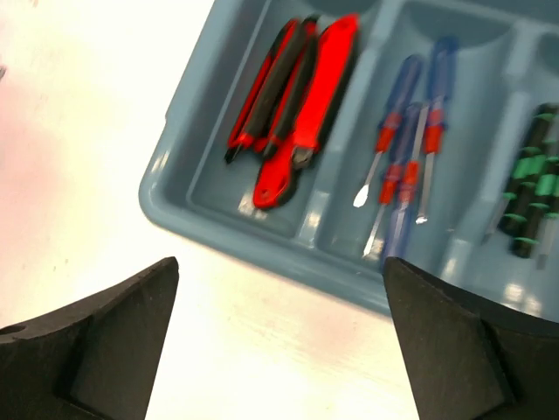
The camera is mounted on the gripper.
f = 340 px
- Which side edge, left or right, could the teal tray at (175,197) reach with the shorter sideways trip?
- Left.
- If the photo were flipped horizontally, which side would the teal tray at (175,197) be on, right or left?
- Right.
